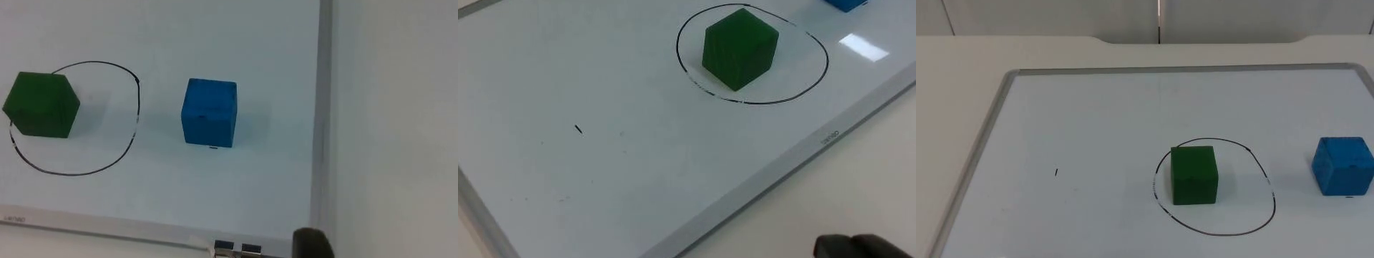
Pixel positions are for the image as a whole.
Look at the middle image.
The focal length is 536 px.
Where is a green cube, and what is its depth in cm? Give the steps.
Pixel: (740, 48)
Opposite edges: (715, 75), (761, 19)
Size in the image = √((761 − 715)² + (75 − 19)²) = 72 px
Actual size ≈ 6.8 cm
Depth = focal length × actual size / size in the image = 536 × 6.8 / 72 = 50.6 cm
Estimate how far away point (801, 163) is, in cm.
47.1
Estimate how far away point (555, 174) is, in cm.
47.0
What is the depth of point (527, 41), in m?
0.588
